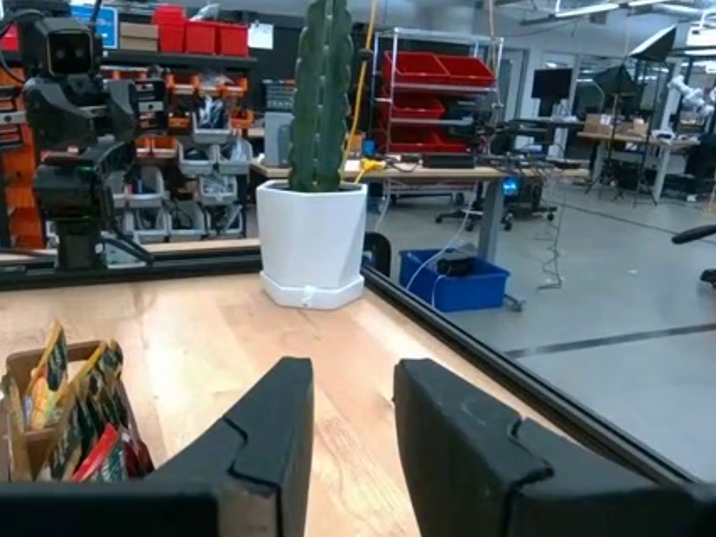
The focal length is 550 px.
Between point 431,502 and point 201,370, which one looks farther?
point 201,370

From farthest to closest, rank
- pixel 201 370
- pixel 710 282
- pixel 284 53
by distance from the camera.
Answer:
pixel 284 53
pixel 710 282
pixel 201 370

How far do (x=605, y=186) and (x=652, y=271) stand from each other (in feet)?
7.89

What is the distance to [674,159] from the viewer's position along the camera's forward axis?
19.608ft

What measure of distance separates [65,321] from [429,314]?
402 millimetres

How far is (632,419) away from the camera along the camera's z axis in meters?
2.08

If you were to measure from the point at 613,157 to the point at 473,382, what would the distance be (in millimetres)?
6082

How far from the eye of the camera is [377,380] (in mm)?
499

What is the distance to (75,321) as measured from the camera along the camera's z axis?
0.56m

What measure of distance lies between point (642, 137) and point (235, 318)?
19.535 ft

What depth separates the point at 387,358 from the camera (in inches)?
21.35

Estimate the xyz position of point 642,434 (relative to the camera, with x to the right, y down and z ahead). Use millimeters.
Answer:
(989, 584, 1992)

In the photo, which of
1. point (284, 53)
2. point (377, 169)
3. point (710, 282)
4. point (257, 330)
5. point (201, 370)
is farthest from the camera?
point (284, 53)

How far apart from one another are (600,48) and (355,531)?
6.36m

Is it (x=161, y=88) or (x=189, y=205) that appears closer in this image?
(x=161, y=88)

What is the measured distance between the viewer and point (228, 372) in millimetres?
488

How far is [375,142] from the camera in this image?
3.70m

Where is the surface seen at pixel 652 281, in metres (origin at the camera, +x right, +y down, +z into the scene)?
(1.915, 0.085, 3.754)

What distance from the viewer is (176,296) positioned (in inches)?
26.11

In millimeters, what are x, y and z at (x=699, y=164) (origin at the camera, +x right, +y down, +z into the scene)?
(3401, -1037, 5798)

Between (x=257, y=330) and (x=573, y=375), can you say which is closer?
(x=257, y=330)

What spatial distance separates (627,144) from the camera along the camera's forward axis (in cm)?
586.9

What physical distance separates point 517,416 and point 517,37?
6109mm
